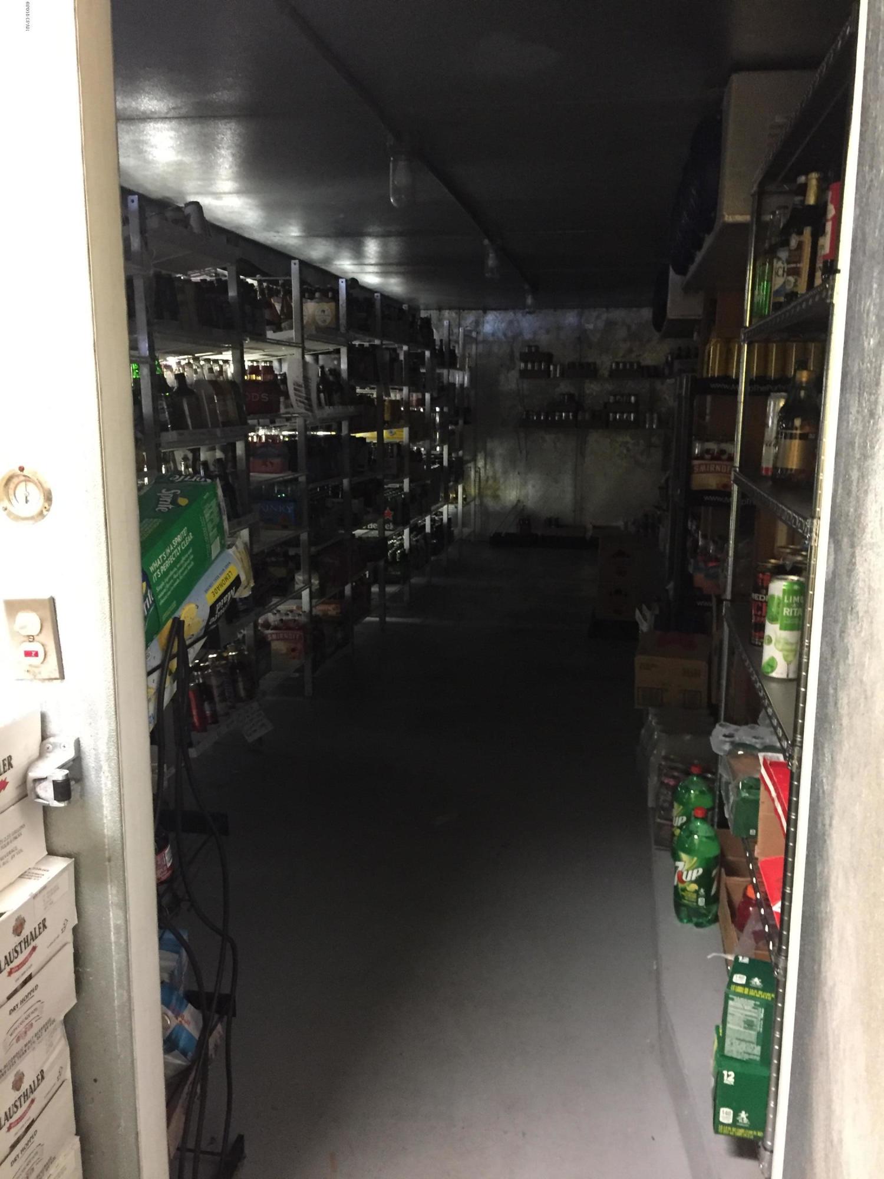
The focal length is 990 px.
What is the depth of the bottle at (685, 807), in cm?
280.9
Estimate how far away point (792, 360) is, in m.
3.520
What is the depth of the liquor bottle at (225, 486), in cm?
397.0
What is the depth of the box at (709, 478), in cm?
369.9
